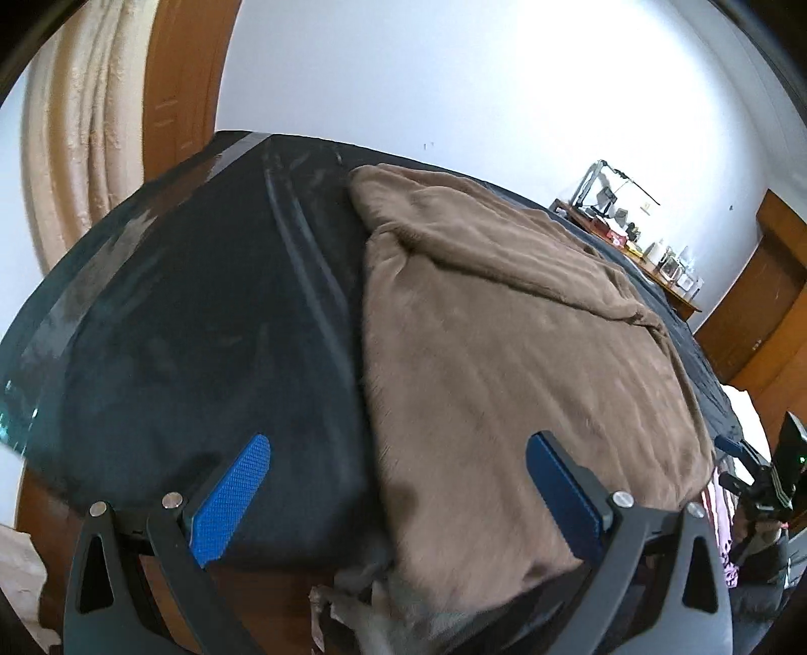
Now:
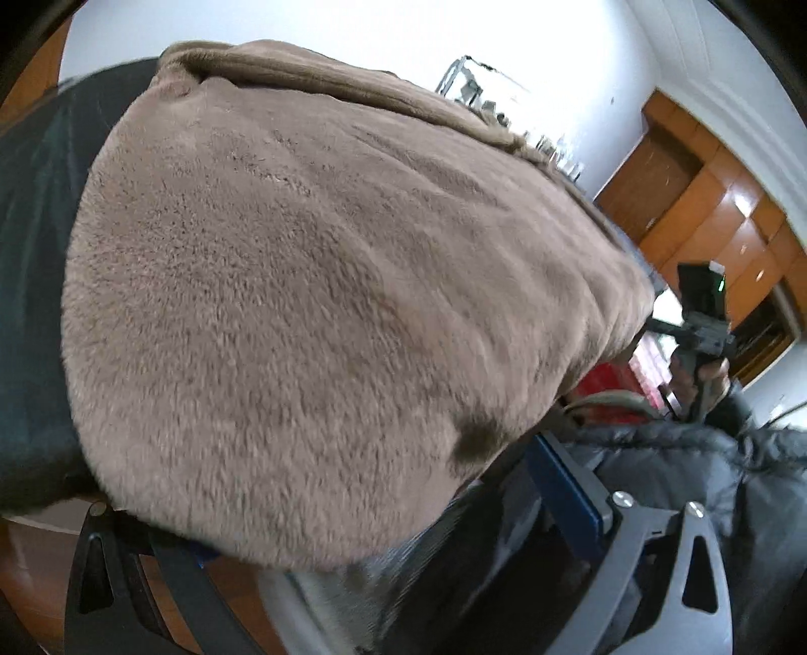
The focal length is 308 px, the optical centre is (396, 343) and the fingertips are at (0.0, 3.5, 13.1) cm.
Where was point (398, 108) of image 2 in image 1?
[552, 297]
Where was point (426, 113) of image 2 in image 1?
[572, 300]
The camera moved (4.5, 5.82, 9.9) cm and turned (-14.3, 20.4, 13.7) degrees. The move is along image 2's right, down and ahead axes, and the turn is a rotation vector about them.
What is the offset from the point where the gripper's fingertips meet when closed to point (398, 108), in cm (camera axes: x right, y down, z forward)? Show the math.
In image 1: (552, 297)
Lens distortion: too large to triangulate
Estimated depth ≈ 21.2 cm
Right of the camera ≈ 0.1 cm
Down from the camera ≈ -20.7 cm
Offset = (right, down, depth) - fingertips = (0.1, -20.7, 21.2) - (0.0, 3.5, 13.1) = (0.1, -24.2, 8.1) cm
Between the fingers? no
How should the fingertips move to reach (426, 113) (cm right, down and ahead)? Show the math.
In image 1: (572, 300)
Lens distortion: too large to triangulate
Estimated depth ≈ 22.6 cm
Right of the camera ≈ 2.7 cm
Down from the camera ≈ -21.5 cm
Offset = (right, down, depth) - fingertips = (2.7, -21.5, 22.6) - (0.0, 3.5, 13.1) = (2.7, -25.0, 9.5) cm
Between the fingers? no
